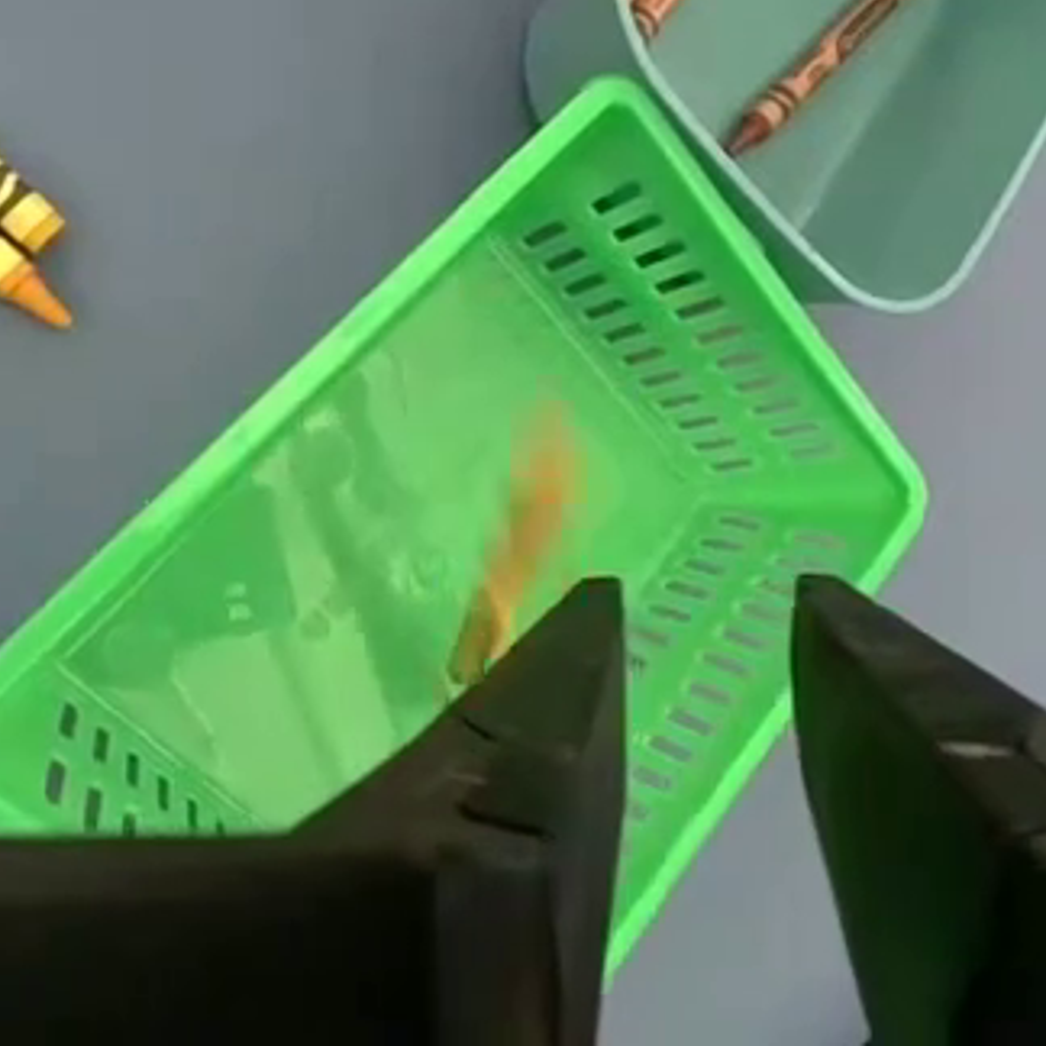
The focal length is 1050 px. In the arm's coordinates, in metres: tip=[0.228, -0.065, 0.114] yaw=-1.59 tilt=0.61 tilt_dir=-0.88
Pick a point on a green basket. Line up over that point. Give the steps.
Green basket: pixel (427, 602)
Going straight down, the gripper lands at: (385, 566)
Offset right in the picture ≈ 0.010 m
Offset up in the picture ≈ -0.008 m
Picture right, in the arm's axes = (cos(yaw), sin(yaw)) = (cos(-1.59), sin(-1.59)) = (-0.019, -1.000)
Picture up, in the arm's axes = (-sin(yaw), cos(yaw)) = (1.000, -0.019)
Move = offset right · picture right + offset up · picture up = 0.010 · (-0.019, -1.000) + (-0.008) · (1.000, -0.019) = (-0.008, -0.010) m
Goal = tip + move = (0.228, -0.065) + (-0.008, -0.010) = (0.220, -0.075) m
Length of the move = √((-0.008)² + (-0.010)²) = 0.013 m
Lined up already (within 0.02 m)? 0.013 < 0.02, so yes
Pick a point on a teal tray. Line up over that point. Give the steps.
Teal tray: pixel (879, 82)
Going straight down, the gripper lands at: (385, 566)
Offset right in the picture ≈ 0.137 m
Offset up in the picture ≈ 0.128 m
Picture right, in the arm's axes = (cos(yaw), sin(yaw)) = (cos(-1.59), sin(-1.59)) = (-0.019, -1.000)
Picture up, in the arm's axes = (-sin(yaw), cos(yaw)) = (1.000, -0.019)
Move = offset right · picture right + offset up · picture up = 0.137 · (-0.019, -1.000) + 0.128 · (1.000, -0.019) = (0.125, -0.139) m
Goal = tip + move = (0.228, -0.065) + (0.125, -0.139) = (0.353, -0.204) m
Length of the move = √(0.125² + (-0.139)²) = 0.187 m
Lined up already (within 0.02 m)? 0.187 ≥ 0.02, so no
